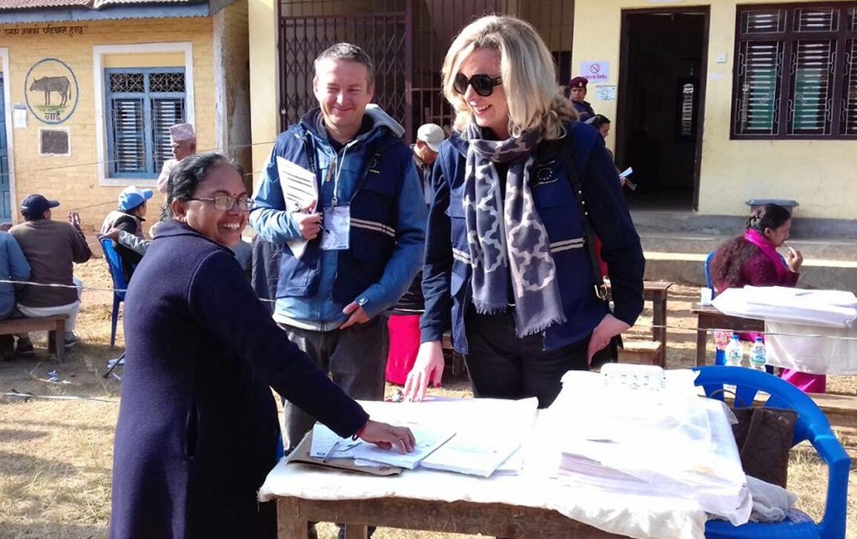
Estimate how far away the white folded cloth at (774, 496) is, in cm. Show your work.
Edge pixels: (751, 498), (797, 498)
Actual size ~ 10.9 cm
Size in pixels = 797 - 751 = 46 px
Focal length ~ 800 px
Depth = focal length * actual size / size in pixels = 800 * 10.9 / 46 = 189.6 cm
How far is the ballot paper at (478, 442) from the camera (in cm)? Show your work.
Edge pixels: (421, 462), (522, 462)
Actual size ~ 23.2 cm
Size in pixels = 522 - 421 = 101 px
Depth = focal length * actual size / size in pixels = 800 * 23.2 / 101 = 183.8 cm
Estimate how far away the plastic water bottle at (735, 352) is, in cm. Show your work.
Edge pixels: (734, 333), (734, 366)
Actual size ~ 18.9 cm
Size in pixels = 366 - 333 = 33 px
Depth = focal length * actual size / size in pixels = 800 * 18.9 / 33 = 458.2 cm
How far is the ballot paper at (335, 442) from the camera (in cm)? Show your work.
Edge pixels: (311, 441), (359, 441)
Actual size ~ 11.1 cm
Size in pixels = 359 - 311 = 48 px
Depth = focal length * actual size / size in pixels = 800 * 11.1 / 48 = 185.0 cm
